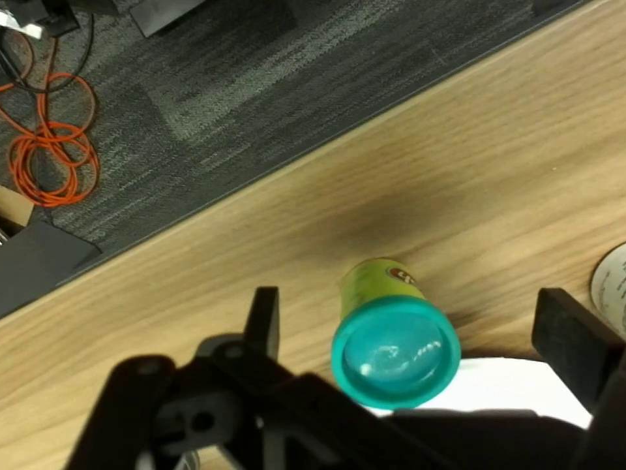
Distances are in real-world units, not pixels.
The segment joining the point at [4, 328] and the point at [125, 294] has a length of 6.8 cm.
Looking through the camera, the point at [162, 209] is about 137.5 cm away.
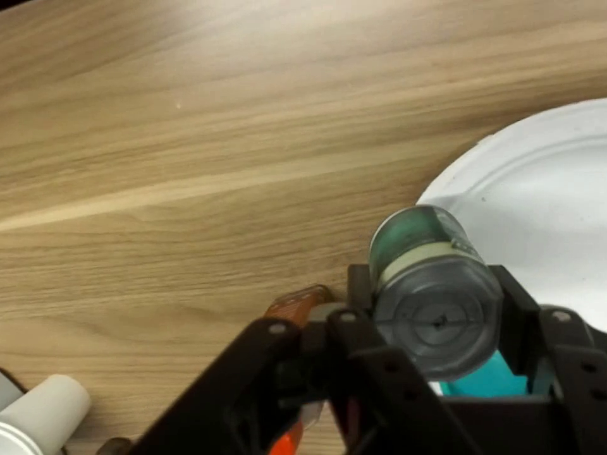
The segment joining the point at [216, 77] and the point at [220, 283] has a length of 13.5 cm.
Looking through the camera, the point at [521, 194] is about 23.7 cm away.
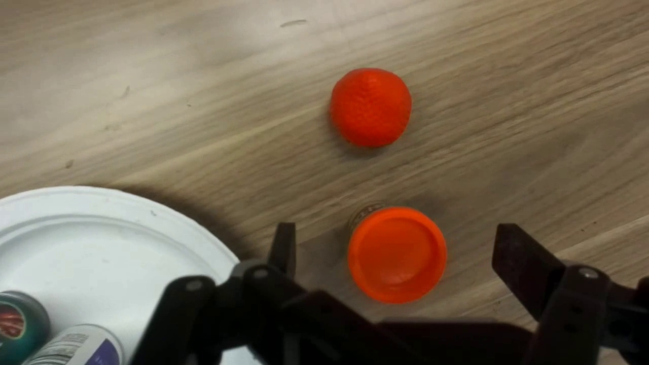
The segment joining the point at [236, 179] and the point at [377, 37] has a length of 12.3 cm.
Looking through the camera, the point at [377, 37] is about 22.6 cm away.
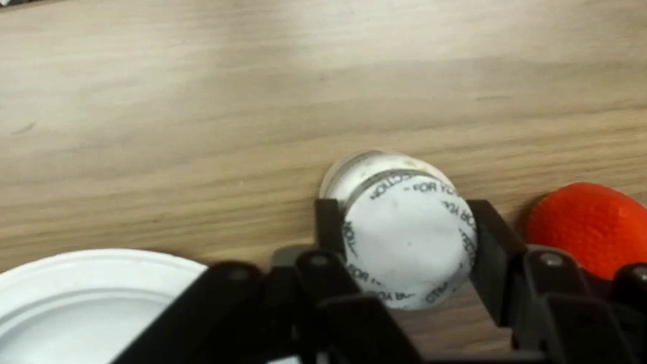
The segment joining the point at [456, 254] and the point at [479, 185] has a length of 9.7 cm.
Looking through the camera, the point at [479, 185] is about 24.3 cm away.
